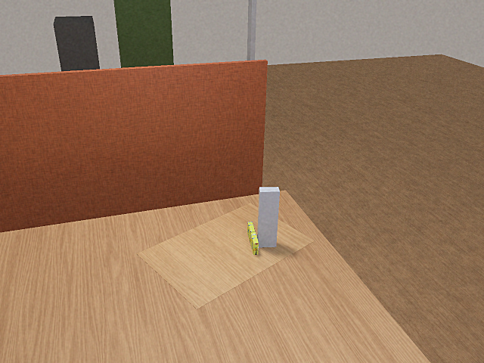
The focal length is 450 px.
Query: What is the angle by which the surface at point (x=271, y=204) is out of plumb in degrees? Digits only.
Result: 0
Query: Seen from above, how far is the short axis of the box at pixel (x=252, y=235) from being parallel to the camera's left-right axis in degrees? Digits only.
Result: 9
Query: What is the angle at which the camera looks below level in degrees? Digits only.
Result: 28
